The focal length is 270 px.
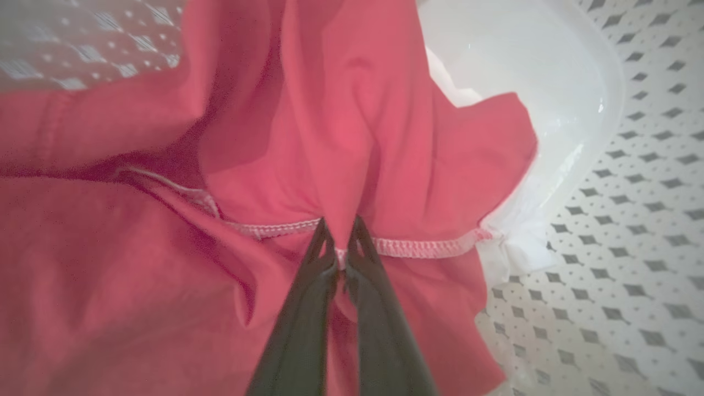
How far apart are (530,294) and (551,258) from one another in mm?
24

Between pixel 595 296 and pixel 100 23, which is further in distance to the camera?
pixel 595 296

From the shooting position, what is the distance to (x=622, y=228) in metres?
0.128

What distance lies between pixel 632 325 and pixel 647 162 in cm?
8.5

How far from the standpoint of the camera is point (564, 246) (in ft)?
0.486

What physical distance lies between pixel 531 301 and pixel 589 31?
149 mm

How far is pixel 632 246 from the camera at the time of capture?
119mm

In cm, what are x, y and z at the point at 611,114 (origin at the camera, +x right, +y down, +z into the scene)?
(15.3, -4.4, 14.9)

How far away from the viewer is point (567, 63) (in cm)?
15.4

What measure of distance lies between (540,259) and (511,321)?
0.041m

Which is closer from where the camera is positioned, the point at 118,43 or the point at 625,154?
the point at 118,43

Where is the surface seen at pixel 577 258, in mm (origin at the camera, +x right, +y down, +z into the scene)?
(122, 37, 138)

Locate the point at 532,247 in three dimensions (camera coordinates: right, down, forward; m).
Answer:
(0.111, 0.035, 0.159)

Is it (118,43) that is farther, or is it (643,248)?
(643,248)

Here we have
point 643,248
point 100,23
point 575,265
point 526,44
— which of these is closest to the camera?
point 100,23

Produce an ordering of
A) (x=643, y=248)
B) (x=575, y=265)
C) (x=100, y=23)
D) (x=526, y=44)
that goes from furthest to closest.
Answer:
(x=526, y=44)
(x=575, y=265)
(x=643, y=248)
(x=100, y=23)

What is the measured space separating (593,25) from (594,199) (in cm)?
9.4

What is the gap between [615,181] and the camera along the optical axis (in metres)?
0.143

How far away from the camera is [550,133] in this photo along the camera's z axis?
0.171 metres

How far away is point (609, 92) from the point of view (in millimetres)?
145

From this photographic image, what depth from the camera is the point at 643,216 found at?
122mm

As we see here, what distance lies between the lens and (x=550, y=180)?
6.69 inches

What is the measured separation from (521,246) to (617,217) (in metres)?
0.049
